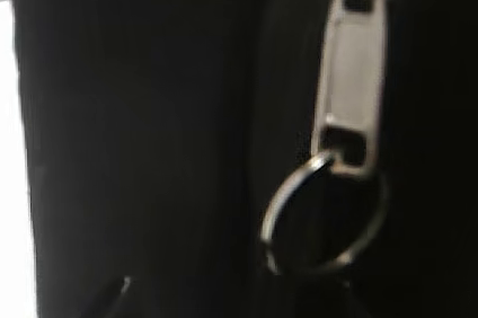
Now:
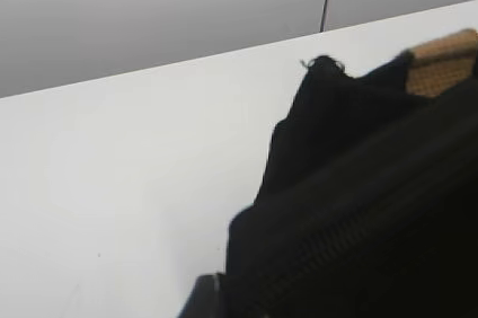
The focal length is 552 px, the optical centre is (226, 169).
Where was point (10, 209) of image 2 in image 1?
out of view
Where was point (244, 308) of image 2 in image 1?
on the gripper
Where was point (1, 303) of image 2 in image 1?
out of view
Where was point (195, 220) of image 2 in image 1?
[8, 173]
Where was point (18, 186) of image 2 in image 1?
out of view
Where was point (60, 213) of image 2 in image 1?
out of view
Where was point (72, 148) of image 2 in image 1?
out of view
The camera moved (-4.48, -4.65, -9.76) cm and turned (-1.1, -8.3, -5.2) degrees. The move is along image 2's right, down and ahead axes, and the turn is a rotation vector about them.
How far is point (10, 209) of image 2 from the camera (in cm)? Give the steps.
Same point in image 1: out of view, so can't triangulate
Depth by eye ≈ 38.8 cm
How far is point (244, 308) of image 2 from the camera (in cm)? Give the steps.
Same point in image 1: it moves with the camera, so can't triangulate
Depth by eye ≈ 10.2 cm
